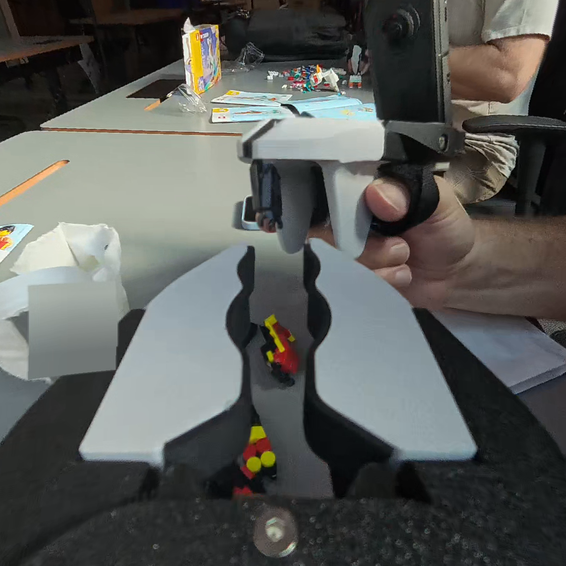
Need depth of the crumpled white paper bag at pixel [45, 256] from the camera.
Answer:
approximately 26.1 cm
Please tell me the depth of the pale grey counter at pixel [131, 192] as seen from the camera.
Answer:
approximately 50.3 cm
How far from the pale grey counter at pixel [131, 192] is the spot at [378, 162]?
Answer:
approximately 42.3 cm
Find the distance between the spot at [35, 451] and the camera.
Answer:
approximately 6.4 cm
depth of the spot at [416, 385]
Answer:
approximately 7.6 cm
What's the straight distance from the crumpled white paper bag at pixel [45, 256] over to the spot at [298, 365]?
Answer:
approximately 19.4 cm
